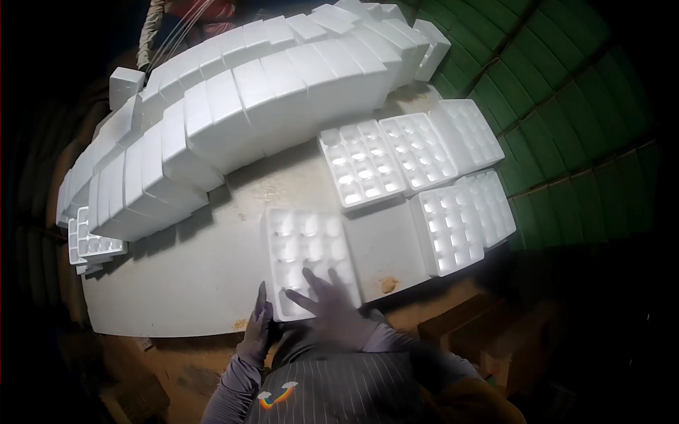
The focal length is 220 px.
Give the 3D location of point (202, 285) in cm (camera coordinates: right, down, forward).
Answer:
(-41.0, 19.8, 52.1)

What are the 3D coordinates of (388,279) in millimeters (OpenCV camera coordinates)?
(125, 166, 561)

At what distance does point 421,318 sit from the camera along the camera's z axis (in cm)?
133.7

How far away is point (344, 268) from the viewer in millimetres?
467

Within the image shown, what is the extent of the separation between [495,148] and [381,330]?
0.649 meters

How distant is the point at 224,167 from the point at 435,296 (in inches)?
60.92

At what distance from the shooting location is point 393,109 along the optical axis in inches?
27.59

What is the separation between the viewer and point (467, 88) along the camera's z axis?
618 millimetres

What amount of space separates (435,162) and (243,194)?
58.3cm

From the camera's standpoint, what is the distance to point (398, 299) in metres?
1.347

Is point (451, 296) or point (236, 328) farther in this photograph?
point (451, 296)

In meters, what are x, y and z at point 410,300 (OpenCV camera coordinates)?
(0.486, 0.581, 1.398)

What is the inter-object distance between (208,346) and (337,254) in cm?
121.3

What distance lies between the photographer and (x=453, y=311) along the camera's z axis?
1.287 metres

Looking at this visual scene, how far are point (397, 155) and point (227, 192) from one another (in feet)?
1.683

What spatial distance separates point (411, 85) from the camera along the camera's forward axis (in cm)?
72.9

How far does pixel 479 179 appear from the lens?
0.617m

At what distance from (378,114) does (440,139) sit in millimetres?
223

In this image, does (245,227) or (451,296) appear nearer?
(245,227)

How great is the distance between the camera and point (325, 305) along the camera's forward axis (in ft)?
1.248

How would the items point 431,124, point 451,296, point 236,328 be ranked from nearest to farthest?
point 236,328 → point 431,124 → point 451,296

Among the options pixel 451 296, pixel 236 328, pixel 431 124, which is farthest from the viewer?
pixel 451 296
